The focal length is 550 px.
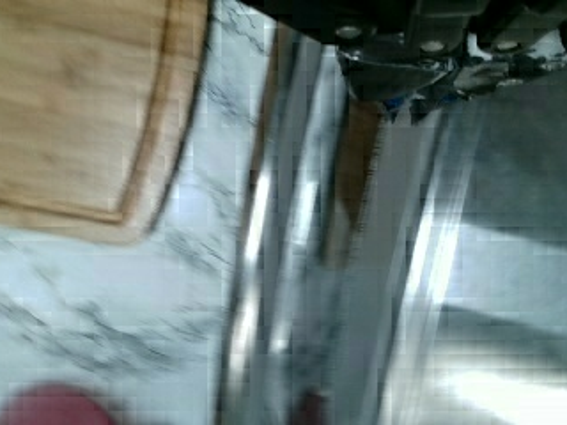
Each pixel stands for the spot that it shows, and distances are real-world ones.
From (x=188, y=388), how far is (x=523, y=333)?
0.287 m

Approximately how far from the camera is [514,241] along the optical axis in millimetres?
196

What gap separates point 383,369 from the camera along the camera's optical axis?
20.4 centimetres

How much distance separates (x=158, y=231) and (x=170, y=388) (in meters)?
0.122

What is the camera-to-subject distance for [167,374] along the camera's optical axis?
41.9cm

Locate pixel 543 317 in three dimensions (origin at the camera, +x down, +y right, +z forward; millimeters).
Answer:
(39, 97, 201)

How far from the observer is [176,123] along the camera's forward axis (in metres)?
0.372

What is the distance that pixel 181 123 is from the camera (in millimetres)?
372

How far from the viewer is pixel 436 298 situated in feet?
0.657

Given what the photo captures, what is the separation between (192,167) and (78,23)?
11.7 cm

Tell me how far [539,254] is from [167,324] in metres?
0.289

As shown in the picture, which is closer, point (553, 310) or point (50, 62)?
point (553, 310)

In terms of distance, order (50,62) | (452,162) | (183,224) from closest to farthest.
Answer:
(452,162) → (50,62) → (183,224)

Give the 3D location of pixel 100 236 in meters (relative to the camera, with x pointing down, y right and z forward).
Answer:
(0.016, -0.125, 0.381)

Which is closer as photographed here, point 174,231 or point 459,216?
point 459,216

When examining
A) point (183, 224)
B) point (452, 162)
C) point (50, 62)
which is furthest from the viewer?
point (183, 224)

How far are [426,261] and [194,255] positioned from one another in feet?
0.782

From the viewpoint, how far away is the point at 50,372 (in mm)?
415

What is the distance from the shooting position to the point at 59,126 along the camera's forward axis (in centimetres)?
36.9

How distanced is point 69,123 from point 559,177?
30.2cm

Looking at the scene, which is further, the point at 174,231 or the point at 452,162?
the point at 174,231

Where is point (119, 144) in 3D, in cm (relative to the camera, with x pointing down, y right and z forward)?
(-4.6, -11.0, 37.3)

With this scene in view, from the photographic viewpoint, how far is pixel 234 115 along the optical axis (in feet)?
1.281
